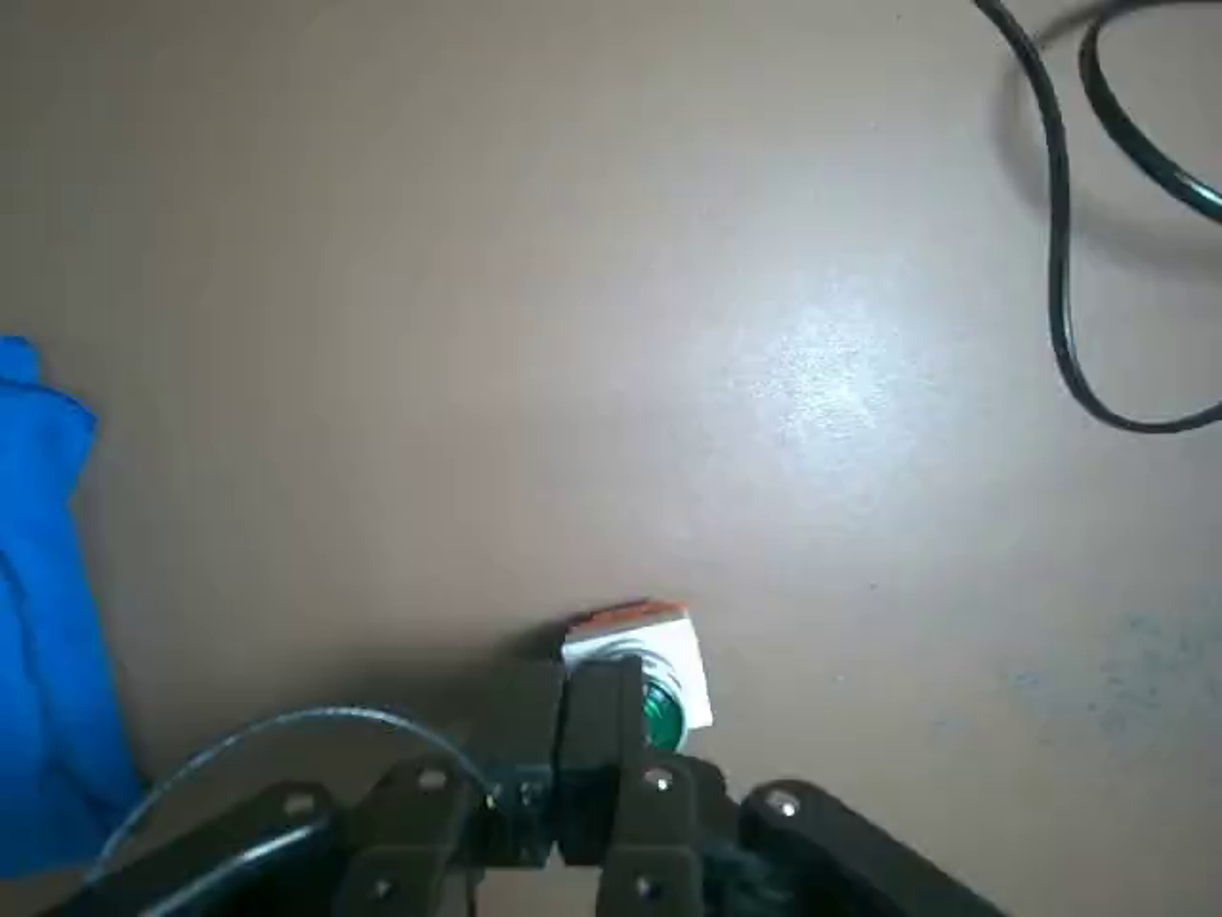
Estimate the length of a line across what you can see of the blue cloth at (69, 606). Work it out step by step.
Actual span ≈ 15.2 cm
Endpoints: (69, 398), (69, 862)
Apparent span = 862 − 398 = 464 px
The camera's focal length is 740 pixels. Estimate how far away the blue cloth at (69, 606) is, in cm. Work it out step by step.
Distance = focal length × actual span / apparent span = 740 × 15.2 / 464 = 24.2 cm
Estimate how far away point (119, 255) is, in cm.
24.0
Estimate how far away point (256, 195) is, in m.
0.24
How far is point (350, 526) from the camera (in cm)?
24.7
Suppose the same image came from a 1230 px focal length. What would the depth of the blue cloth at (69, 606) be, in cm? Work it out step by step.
Distance = focal length × actual span / apparent span = 1230 × 15.2 / 464 = 40.3 cm
